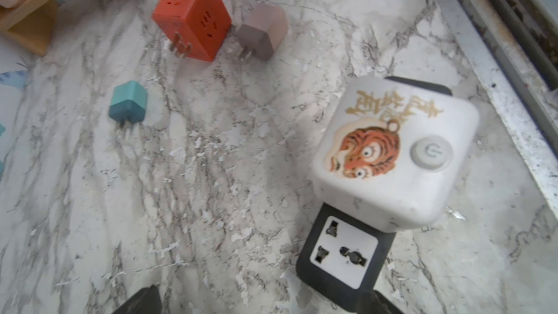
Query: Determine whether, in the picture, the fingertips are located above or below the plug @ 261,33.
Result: below
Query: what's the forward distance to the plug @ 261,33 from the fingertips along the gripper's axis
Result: roughly 20.4 centimetres
